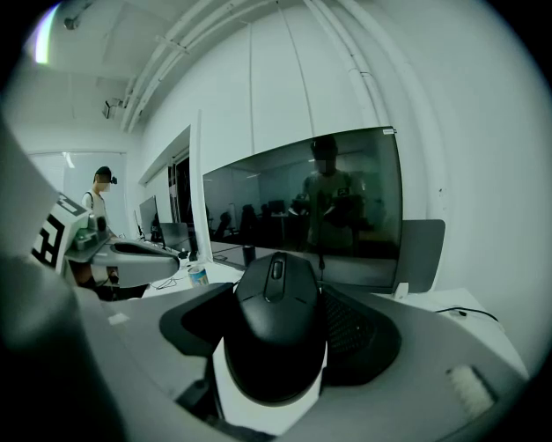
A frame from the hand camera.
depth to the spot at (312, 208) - 292 mm.
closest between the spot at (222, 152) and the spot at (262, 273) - The spot at (262, 273).
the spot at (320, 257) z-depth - 301 mm.
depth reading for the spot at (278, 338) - 70 mm.
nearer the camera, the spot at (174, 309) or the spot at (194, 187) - The spot at (174, 309).
